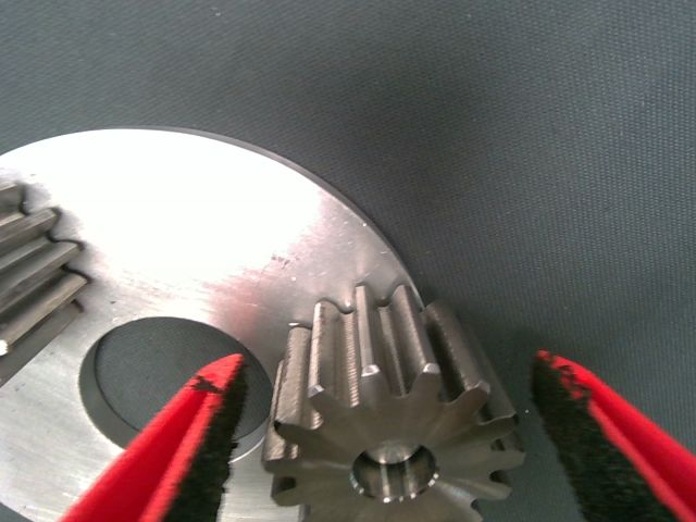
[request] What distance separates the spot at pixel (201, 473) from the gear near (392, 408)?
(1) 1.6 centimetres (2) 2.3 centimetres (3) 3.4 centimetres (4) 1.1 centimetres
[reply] 3
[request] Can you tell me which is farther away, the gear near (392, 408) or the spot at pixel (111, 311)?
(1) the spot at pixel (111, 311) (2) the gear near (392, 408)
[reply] 1
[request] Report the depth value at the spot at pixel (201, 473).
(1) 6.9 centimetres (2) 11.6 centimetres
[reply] 1
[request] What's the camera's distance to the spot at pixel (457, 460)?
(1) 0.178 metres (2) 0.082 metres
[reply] 2
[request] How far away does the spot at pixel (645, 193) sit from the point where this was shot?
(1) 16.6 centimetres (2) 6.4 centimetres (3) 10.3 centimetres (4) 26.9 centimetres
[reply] 3
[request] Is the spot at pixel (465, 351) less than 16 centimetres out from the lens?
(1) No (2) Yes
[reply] 2
